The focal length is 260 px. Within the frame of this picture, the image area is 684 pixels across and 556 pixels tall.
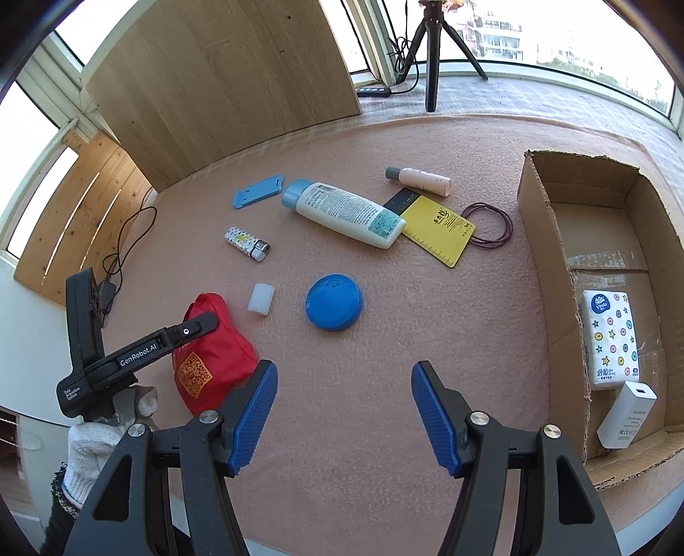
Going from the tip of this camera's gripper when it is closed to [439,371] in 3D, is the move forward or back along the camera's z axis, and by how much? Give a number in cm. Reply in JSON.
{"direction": "forward", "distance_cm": 5.7}

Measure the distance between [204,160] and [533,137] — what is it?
0.596 metres

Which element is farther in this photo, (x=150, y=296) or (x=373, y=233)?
(x=150, y=296)

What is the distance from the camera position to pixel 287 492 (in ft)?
0.595

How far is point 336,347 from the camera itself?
0.221 m

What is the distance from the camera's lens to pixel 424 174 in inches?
9.36

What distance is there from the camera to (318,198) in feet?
0.843

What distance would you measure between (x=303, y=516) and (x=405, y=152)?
0.402 meters

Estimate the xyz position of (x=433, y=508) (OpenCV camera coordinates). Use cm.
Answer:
(6.8, 16.0, 14.3)

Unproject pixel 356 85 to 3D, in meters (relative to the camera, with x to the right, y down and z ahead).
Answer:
(0.025, -0.418, 0.399)

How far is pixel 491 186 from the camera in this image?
229 millimetres

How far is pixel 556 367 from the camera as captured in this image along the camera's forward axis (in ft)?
0.454

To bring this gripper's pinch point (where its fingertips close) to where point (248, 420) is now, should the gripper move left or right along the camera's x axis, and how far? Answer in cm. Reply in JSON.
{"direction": "left", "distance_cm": 3.2}

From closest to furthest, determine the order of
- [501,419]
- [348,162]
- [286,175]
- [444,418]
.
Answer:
1. [444,418]
2. [501,419]
3. [348,162]
4. [286,175]

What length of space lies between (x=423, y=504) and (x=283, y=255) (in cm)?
27.3

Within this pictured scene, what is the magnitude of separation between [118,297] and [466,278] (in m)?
0.614

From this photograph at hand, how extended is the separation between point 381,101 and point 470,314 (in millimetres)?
380

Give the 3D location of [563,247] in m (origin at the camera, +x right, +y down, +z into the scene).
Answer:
(0.142, -0.032, 0.125)

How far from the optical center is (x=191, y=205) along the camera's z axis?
1.364 ft

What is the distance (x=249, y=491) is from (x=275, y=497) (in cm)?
3.0

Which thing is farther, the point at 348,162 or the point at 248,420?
the point at 348,162

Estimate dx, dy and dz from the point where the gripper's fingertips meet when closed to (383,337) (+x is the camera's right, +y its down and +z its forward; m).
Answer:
(0.032, -0.004, 0.082)

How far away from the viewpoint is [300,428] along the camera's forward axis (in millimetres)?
203

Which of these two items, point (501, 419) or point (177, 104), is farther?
point (177, 104)

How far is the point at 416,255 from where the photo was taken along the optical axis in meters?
0.229

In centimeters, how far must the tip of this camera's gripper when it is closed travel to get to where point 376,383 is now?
8.0

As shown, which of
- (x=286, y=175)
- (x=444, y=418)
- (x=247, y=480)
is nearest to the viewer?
(x=444, y=418)
